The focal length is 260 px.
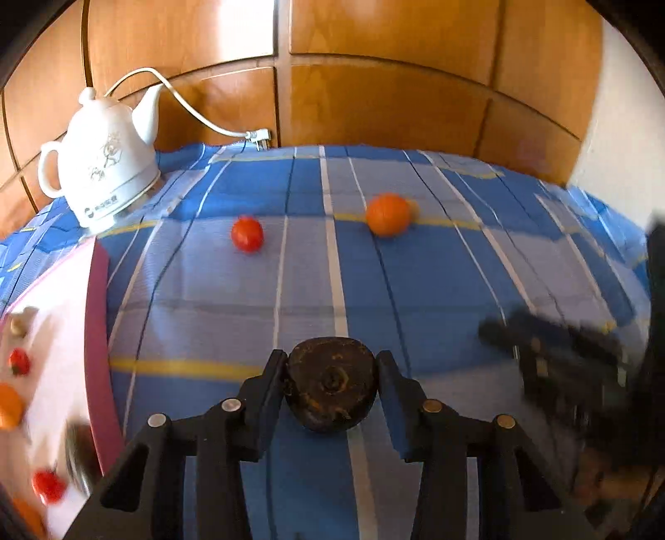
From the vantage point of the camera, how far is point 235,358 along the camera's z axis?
5.33 inches

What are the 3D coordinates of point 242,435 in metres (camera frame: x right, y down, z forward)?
(-0.026, 0.043, 0.063)

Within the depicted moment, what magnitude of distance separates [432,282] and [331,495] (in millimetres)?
162

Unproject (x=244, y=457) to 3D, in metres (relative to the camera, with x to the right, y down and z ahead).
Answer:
(-0.025, 0.050, 0.060)

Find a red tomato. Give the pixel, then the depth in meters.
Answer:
[247,233], 0.184 meters

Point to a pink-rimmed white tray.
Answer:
[97,332]

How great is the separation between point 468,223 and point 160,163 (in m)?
0.492

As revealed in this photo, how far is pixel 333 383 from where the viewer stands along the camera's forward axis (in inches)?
3.79

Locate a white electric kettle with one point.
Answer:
(103,166)

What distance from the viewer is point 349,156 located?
338 mm

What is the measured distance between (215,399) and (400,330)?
0.118 m

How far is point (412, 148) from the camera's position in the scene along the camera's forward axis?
1.342 feet

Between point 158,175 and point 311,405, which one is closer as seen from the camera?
point 311,405

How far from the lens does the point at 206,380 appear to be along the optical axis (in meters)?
0.123

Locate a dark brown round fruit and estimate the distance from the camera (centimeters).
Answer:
(331,388), 9.5 centimeters

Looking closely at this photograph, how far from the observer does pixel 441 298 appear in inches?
6.99

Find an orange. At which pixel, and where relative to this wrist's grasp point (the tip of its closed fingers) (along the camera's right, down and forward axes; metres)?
(387, 214), offset (0.047, -0.097, 0.069)

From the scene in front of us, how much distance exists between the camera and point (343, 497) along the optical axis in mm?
88

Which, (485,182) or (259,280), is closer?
(259,280)

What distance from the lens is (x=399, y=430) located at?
69mm

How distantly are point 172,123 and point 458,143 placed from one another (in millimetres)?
539

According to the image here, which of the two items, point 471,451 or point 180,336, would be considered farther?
point 180,336
